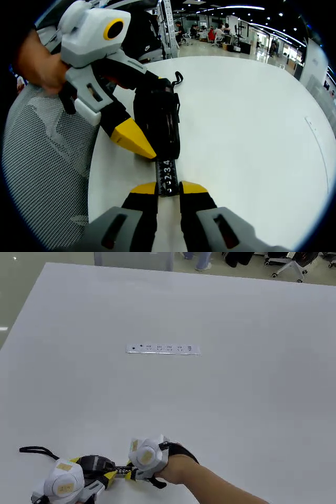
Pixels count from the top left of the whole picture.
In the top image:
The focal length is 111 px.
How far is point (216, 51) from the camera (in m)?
2.749
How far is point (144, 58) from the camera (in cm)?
76.9
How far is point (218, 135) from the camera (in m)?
0.159
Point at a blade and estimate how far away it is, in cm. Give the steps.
Position in the image: (167, 177)
Edge pixels: (156, 178), (177, 177)
Apparent span = √((177 − 156)² + (178 − 177)²) = 21 px
Real span ≈ 2.1 cm
Distance = focal length × real span ÷ apparent span = 111 × 2.1 ÷ 21 = 11.1 cm
